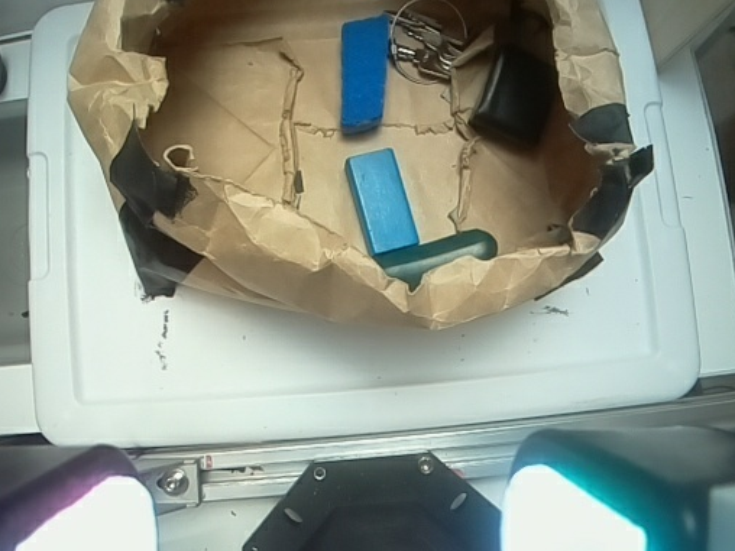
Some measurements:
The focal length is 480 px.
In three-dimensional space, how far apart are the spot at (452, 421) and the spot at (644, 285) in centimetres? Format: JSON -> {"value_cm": 15.1}
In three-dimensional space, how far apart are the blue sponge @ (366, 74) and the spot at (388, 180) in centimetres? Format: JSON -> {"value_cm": 6.7}
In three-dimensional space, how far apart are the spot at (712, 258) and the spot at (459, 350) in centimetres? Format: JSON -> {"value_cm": 18.2}
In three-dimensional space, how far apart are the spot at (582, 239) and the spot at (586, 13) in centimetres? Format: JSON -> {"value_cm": 10.1}
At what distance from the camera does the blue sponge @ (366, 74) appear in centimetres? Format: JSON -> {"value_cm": 30.0}
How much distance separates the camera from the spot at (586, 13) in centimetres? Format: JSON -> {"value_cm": 21.6}
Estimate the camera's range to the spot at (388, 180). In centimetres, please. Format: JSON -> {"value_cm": 29.5}
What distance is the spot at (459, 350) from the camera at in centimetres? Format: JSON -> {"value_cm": 29.3}
